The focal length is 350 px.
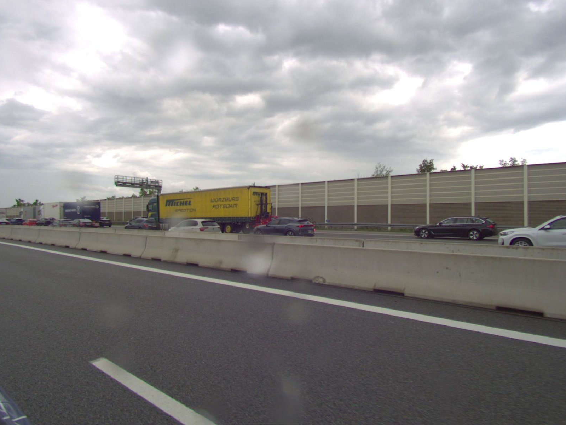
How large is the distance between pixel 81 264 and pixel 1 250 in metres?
8.30

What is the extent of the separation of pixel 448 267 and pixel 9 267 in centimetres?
1193

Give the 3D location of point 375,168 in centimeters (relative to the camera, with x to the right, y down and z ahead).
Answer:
(1390, -653, 5371)

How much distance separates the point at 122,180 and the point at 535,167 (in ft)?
183

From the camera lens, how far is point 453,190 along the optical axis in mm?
34560

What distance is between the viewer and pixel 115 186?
57.0 meters

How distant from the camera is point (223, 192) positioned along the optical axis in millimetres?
30464

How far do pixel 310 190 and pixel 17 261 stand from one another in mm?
36015

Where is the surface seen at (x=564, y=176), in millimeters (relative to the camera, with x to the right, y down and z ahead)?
(22710, -2808, 29370)

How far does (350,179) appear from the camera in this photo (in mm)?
41621

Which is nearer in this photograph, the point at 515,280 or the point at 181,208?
the point at 515,280

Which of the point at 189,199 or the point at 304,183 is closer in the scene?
the point at 189,199

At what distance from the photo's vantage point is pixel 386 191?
38.8 meters

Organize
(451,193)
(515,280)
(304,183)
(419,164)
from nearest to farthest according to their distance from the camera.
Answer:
(515,280), (451,193), (304,183), (419,164)

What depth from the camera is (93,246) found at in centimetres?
1496

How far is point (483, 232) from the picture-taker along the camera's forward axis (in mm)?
21902

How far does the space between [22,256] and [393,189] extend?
3345 centimetres

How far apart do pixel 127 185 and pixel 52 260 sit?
5019cm

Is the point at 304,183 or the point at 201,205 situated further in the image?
the point at 304,183

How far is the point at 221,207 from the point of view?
101 feet

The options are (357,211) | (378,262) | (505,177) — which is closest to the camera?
(378,262)

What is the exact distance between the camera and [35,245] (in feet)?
60.3

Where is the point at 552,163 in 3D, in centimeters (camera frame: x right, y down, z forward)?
(2215, -393, 2985)
